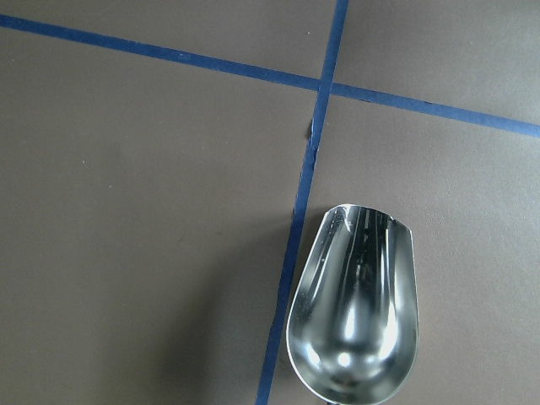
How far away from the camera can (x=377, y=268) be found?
1.000 ft

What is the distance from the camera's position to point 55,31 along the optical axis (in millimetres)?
322

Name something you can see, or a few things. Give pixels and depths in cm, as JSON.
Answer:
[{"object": "steel scoop", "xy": [353, 313], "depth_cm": 29.8}]

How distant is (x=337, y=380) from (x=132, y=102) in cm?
27.4

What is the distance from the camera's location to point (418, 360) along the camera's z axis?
0.327 metres

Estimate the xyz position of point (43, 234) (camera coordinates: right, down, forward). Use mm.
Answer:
(-186, 27, 319)

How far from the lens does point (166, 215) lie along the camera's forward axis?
0.322 metres

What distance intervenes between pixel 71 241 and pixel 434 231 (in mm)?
301

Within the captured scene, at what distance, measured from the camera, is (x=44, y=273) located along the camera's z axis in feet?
1.046

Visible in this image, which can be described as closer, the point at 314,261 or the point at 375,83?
the point at 314,261

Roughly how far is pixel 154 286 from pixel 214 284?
0.161 feet

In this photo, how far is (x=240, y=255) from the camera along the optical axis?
12.73 inches

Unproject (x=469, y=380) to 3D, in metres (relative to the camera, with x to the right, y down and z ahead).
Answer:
(0.167, 0.151, 0.328)

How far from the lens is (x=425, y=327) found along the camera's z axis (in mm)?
327

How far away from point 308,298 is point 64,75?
26.8 centimetres

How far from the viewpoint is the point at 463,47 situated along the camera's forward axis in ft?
1.083
